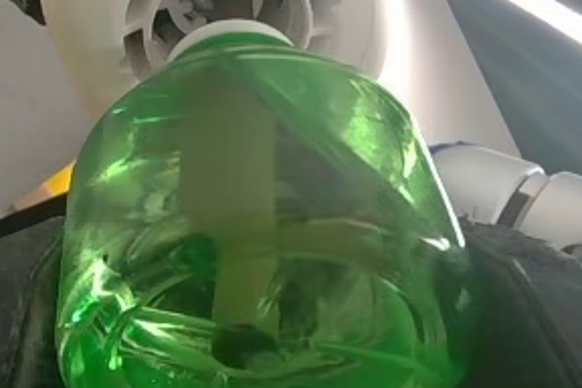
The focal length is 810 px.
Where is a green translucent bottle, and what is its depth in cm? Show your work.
Pixel: (267, 300)
Edge pixels: (65, 233), (469, 269)
Size in the image = sqrt((469 - 65)**2 + (269 - 233)**2) = 406 px
Real size ~ 4.0 cm
Distance = focal length * real size / size in the image = 810 * 4.0 / 406 = 8.0 cm
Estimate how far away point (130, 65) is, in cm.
12.6
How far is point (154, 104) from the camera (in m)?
0.091
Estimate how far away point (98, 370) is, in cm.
7.9
